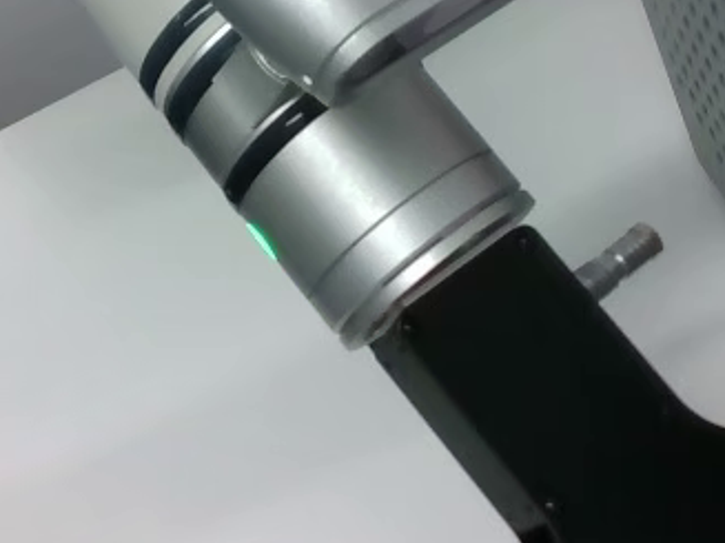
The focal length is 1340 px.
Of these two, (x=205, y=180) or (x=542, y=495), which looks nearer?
(x=542, y=495)

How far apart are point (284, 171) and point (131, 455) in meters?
0.260

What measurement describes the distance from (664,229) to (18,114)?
1.639ft

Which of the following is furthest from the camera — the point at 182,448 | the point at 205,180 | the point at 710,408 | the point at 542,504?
the point at 205,180

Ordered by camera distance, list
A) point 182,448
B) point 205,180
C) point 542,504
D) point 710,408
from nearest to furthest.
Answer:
point 542,504
point 710,408
point 182,448
point 205,180

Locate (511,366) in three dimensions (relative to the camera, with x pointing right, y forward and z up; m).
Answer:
(0.030, 0.273, -0.019)

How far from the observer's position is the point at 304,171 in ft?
0.934

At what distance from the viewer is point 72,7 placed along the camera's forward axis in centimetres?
81.9

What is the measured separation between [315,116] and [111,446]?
27.8cm

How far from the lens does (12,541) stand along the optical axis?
0.511m

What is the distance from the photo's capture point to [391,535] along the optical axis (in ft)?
1.444

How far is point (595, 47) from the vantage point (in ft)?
1.935

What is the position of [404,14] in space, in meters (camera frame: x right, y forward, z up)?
(0.008, 0.245, 0.047)

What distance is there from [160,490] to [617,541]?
264 millimetres

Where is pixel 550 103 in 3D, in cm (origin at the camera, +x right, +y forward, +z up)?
(8.0, 57.4, 7.2)

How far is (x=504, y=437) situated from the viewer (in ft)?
0.886

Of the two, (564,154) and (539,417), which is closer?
(539,417)

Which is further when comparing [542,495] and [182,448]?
[182,448]

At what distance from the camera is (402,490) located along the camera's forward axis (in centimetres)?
45.1

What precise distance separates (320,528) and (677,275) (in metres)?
0.150

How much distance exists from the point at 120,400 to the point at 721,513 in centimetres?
32.1

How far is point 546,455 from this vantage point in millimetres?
269

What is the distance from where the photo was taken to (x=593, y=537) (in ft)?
0.875
